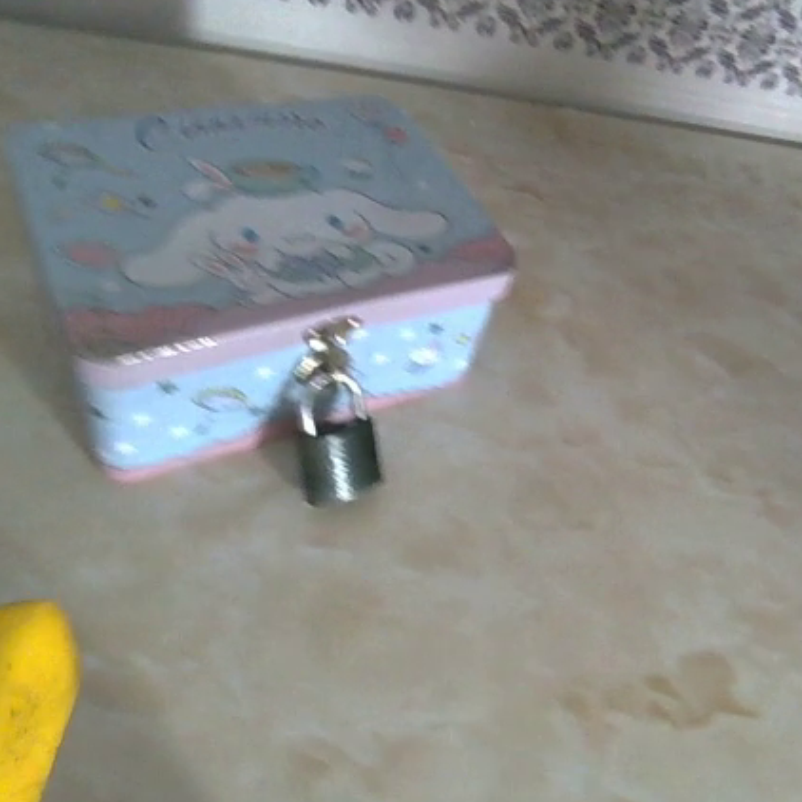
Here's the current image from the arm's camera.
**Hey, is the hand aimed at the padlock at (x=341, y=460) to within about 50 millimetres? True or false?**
False

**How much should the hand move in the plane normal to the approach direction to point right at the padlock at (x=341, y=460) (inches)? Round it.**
2 to the left, 3 down

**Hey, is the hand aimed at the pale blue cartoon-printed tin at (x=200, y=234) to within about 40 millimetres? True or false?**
False

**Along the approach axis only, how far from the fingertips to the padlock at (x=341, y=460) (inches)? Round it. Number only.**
7

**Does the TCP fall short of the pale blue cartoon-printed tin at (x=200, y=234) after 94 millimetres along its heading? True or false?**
True

